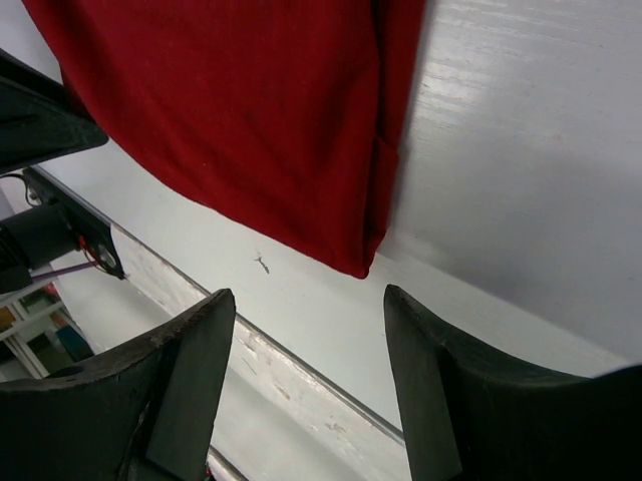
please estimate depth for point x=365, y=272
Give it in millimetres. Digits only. 168
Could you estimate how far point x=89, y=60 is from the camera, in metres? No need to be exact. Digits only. 0.19
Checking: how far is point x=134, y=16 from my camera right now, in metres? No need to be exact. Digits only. 0.15
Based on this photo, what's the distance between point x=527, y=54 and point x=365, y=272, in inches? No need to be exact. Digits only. 4
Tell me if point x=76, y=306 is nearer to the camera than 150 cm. Yes
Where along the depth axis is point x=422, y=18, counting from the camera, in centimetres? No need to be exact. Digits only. 11
